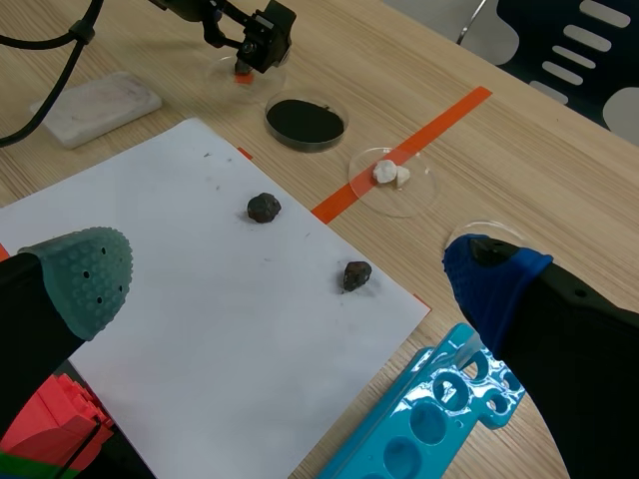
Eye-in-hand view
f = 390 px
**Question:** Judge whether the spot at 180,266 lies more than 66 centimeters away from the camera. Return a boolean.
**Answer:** False

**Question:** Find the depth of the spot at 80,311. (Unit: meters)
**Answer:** ~0.089 meters.

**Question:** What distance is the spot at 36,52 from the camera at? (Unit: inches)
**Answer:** ~16.8 inches.

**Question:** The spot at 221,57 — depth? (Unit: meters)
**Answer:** ~0.468 meters.

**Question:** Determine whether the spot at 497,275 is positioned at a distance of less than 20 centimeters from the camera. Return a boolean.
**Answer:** True

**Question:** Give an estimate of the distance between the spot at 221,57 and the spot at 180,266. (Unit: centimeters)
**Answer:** ~28.9 centimeters.

